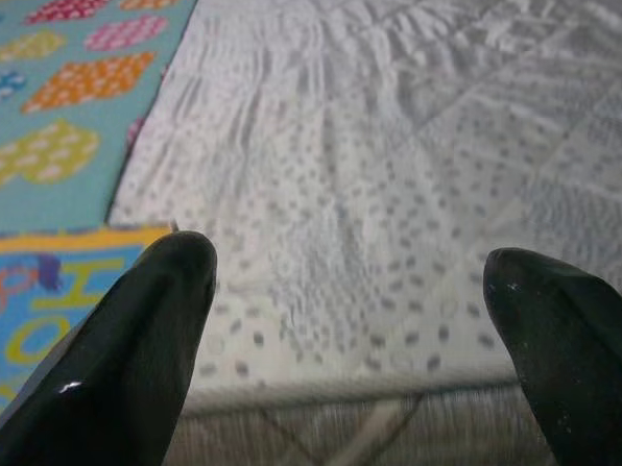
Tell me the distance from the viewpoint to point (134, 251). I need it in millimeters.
about 275 millimeters
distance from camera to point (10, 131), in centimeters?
about 45.1 centimeters
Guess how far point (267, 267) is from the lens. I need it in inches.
about 10.3 inches
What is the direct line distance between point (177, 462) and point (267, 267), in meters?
about 0.113 meters
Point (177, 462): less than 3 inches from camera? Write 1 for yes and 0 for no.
0
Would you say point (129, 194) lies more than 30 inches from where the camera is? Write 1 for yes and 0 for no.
0
